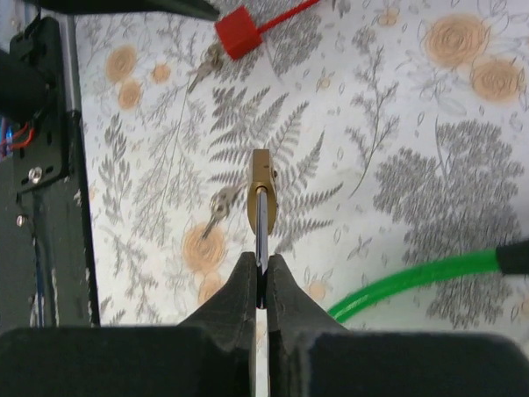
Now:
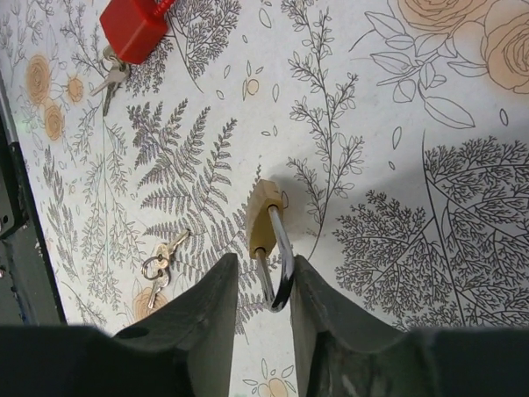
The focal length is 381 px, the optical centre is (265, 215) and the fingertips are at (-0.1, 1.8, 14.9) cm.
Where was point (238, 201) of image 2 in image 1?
[302, 155]
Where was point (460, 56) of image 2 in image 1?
[459, 78]
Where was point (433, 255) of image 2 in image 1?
[439, 185]
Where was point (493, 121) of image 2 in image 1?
[476, 112]
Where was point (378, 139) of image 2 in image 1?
[409, 118]
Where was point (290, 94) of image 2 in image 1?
[352, 90]
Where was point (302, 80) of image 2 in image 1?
[361, 82]
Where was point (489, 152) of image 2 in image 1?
[473, 127]
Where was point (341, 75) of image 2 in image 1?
[388, 82]
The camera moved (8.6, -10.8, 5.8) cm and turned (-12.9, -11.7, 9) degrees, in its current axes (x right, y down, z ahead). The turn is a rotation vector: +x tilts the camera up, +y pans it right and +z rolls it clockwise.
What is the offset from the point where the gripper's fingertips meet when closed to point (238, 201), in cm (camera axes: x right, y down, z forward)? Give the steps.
Same point in image 1: (302, 155)
Lens distortion: small
With the camera's turn undone = (302, 155) rotated by (12.9, 11.7, -9) degrees = (370, 45)
Disparity in y = 45 - 201 = -156 px
Pixels from centre = 45 - 215 = -170 px
Depth = (focal length * move down - pixels from centre * move ahead) / disparity = (381 * (-10.8) - (-170) * 5.8) / (-156) = (-4114.8 - (-986)) / (-156) = -3128.8 / (-156) = 20.1 cm
Right of the camera = (x - centre x) * depth / focal length = (238 - 265) * 20.1 / 381 = -1.4 cm
Down from the camera = (y - centre y) * depth / focal length = (201 - 215) * 20.1 / 381 = -0.7 cm
Offset = (right, down, depth) - fingertips = (-1.4, -0.7, 20.1) - (-0.1, 1.8, 14.9) = (-1.3, -2.5, 5.2) cm
Between the fingers? no
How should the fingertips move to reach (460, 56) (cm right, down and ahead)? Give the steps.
Same point in image 1: (459, 78)
Lens distortion: small
With the camera's turn undone = (459, 78) rotated by (12.9, 11.7, -9) degrees = (568, -107)
Disparity in y = -107 - 56 = -163 px
Pixels from centre = -107 - 215 = -322 px
Depth = (focal length * move down - pixels from centre * move ahead) / disparity = (381 * (-10.8) - (-322) * 5.8) / (-163) = (-4114.8 - (-1867.6)) / (-163) = -2247.2 / (-163) = 13.8 cm
Right of the camera = (x - centre x) * depth / focal length = (460 - 265) * 13.8 / 381 = 7.1 cm
Down from the camera = (y - centre y) * depth / focal length = (56 - 215) * 13.8 / 381 = -5.8 cm
Offset = (right, down, depth) - fingertips = (7.1, -5.8, 13.8) - (-0.1, 1.8, 14.9) = (7.2, -7.6, -1.1) cm
Between the fingers? no
